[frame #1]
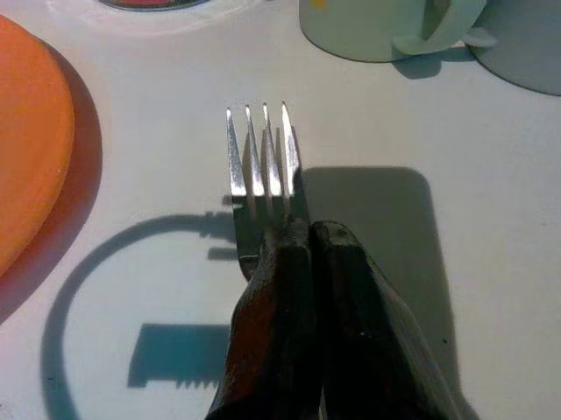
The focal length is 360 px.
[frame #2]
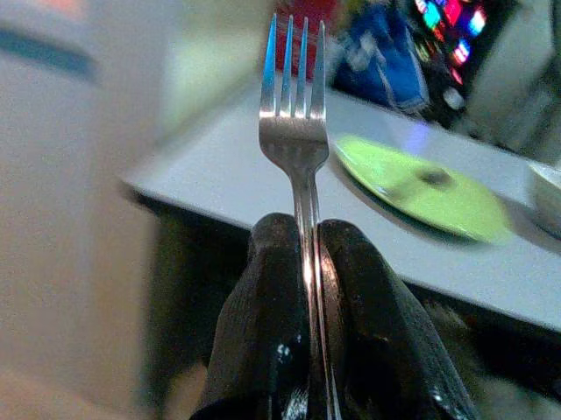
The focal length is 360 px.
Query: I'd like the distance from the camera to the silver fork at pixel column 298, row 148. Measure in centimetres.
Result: 12.1 cm
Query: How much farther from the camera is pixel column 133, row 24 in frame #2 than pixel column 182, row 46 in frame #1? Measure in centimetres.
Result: 20.9 cm
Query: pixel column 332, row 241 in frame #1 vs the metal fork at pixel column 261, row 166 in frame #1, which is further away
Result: The metal fork at pixel column 261, row 166 in frame #1
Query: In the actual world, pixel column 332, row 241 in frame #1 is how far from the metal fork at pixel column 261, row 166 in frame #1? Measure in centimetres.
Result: 6.1 cm
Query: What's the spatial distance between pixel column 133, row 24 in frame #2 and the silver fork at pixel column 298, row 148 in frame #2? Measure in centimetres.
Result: 37.3 cm
